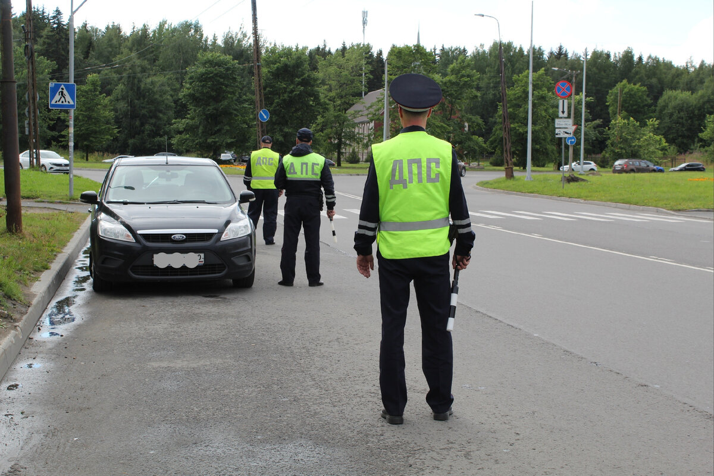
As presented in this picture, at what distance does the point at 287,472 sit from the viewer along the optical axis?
3.48m

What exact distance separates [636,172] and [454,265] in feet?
200

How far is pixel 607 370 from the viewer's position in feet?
18.2

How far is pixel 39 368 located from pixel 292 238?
4.01 metres

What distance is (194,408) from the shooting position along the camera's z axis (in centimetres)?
439

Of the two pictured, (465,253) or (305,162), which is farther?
(305,162)

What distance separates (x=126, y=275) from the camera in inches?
305

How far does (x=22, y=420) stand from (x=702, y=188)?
30.5m

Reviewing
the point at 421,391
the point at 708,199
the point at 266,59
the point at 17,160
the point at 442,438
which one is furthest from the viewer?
the point at 266,59

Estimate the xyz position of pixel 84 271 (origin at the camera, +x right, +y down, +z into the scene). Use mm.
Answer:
(-3713, 458, 9773)

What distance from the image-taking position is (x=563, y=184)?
31.2 m

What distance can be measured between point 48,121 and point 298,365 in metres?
82.9

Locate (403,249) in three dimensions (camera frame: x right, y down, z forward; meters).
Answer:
(0.26, 0.06, 4.05)

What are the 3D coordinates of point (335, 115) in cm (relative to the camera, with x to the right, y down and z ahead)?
(-229, -1292, 7588)

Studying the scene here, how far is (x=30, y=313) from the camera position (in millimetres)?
6488

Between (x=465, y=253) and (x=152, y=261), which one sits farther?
(x=152, y=261)

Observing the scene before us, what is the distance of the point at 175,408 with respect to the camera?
4.39 metres

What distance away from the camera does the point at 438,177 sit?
4062mm

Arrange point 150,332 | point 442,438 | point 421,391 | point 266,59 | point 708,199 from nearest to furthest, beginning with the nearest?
point 442,438, point 421,391, point 150,332, point 708,199, point 266,59

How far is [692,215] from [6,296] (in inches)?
809

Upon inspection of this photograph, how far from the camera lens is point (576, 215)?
2083 cm

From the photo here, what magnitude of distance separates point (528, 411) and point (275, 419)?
5.20ft

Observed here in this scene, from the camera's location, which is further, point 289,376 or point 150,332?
point 150,332
